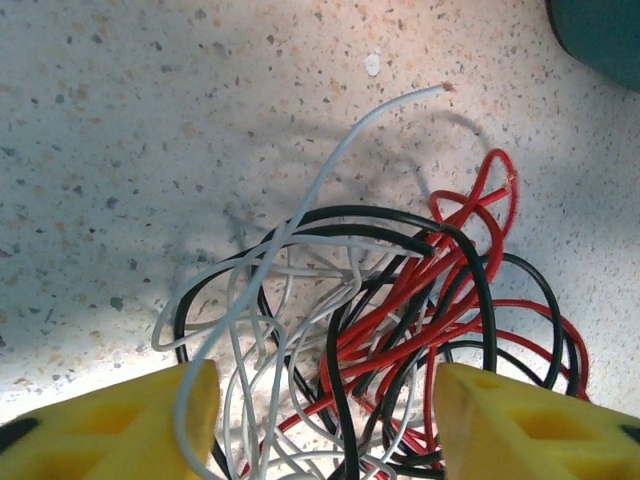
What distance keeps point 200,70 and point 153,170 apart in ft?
0.104

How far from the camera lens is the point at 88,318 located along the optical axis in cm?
10.7

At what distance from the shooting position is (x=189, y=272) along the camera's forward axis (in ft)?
0.392

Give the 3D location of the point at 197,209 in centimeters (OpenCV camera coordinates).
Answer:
(-3.7, -0.9, 11.8)

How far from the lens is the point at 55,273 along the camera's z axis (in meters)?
0.102

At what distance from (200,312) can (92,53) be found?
7.8cm

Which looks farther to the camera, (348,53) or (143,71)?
(348,53)

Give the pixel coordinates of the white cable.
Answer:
[399,99]

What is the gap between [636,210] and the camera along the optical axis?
27.0 cm

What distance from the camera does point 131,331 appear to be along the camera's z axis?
0.114m

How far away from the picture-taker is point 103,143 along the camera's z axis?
0.336ft

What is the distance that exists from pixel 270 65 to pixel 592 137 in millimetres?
203

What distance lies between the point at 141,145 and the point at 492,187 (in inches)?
6.07

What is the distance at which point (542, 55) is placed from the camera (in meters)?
0.189

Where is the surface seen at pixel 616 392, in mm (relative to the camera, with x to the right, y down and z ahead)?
(234, 121, 304)

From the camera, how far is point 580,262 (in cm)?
24.2

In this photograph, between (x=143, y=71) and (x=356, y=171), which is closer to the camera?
(x=143, y=71)

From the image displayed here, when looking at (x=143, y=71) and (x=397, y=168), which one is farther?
(x=397, y=168)
